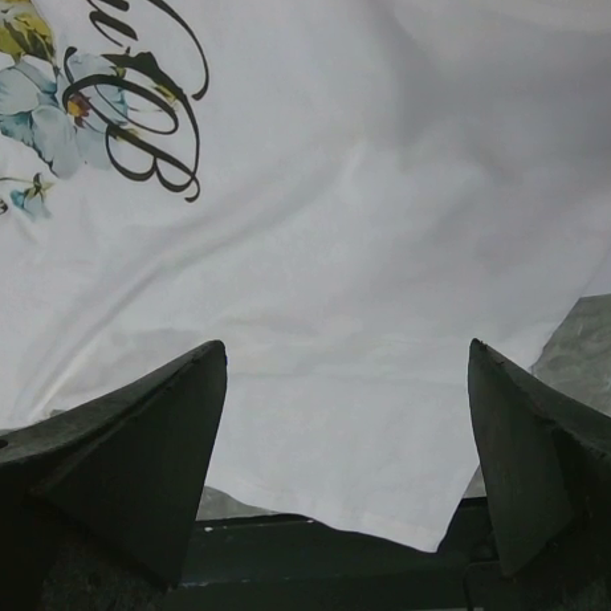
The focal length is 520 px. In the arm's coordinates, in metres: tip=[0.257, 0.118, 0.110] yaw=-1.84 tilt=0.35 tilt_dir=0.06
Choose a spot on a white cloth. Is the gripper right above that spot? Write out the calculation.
White cloth: at (407, 170)
Going straight down, the gripper lands at: (379, 218)
Error right in the image ≈ 0.012 m
Error up in the image ≈ 0.022 m
Image right, in the arm's axes = (cos(yaw), sin(yaw)) = (cos(-1.84), sin(-1.84)) = (-0.266, -0.964)
Image up, in the arm's axes = (-sin(yaw), cos(yaw)) = (0.964, -0.266)
Move = error right * image right + error up * image up = 0.012 * (-0.266, -0.964) + 0.022 * (0.964, -0.266) = (0.018, -0.017) m
Target = tip + move = (0.257, 0.118) + (0.018, -0.017) = (0.275, 0.101) m
Distance to move = sqrt(0.018^2 + (-0.017)^2) = 0.025 m
Lined up (within 0.02 m)? 0.025 >= 0.02, so no
